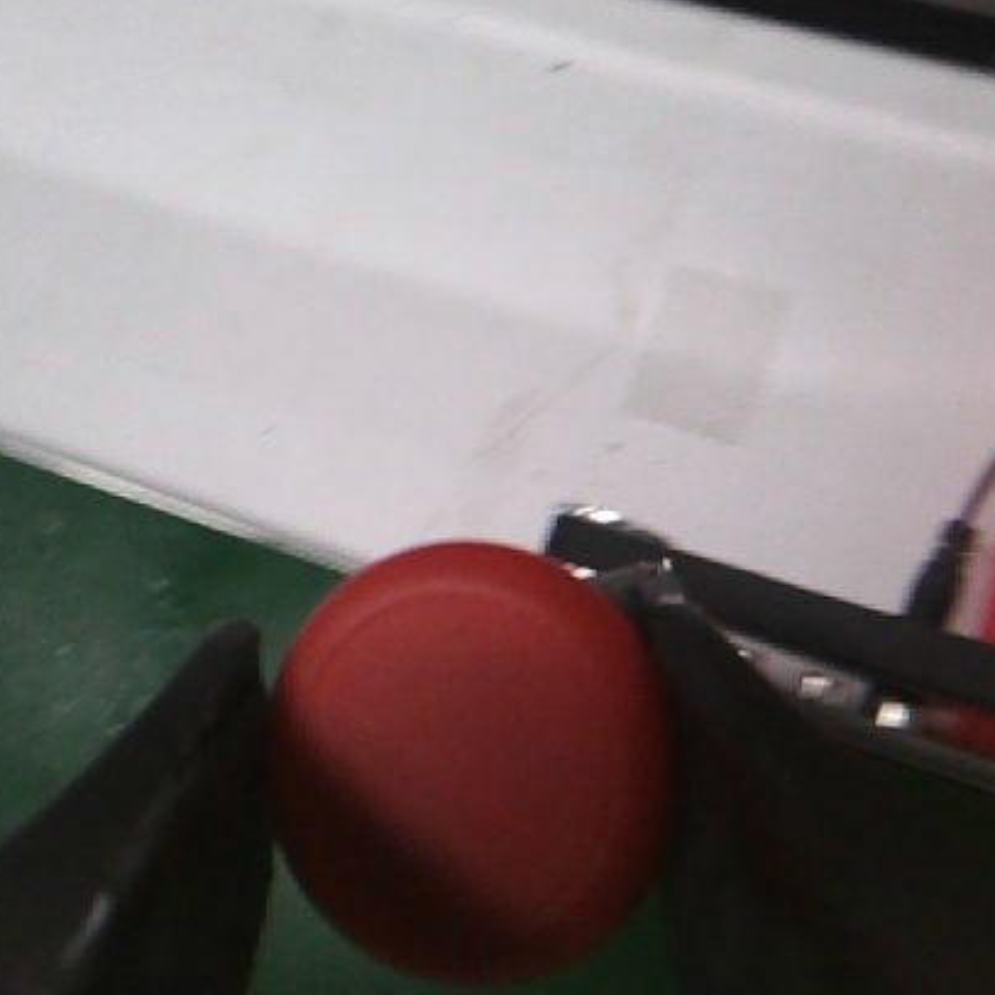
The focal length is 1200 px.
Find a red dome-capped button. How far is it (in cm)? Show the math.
Position in the image: (470, 727)
Edges: (275, 762), (668, 762)
Span in pixels = 668 - 275 = 393 px
Actual span ~ 3.3 cm
Distance from the camera = focal length * actual span / span in pixels = 1200 * 3.3 / 393 = 10.1 cm
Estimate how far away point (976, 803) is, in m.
0.19
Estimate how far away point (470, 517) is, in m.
0.29
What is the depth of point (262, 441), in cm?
30.1
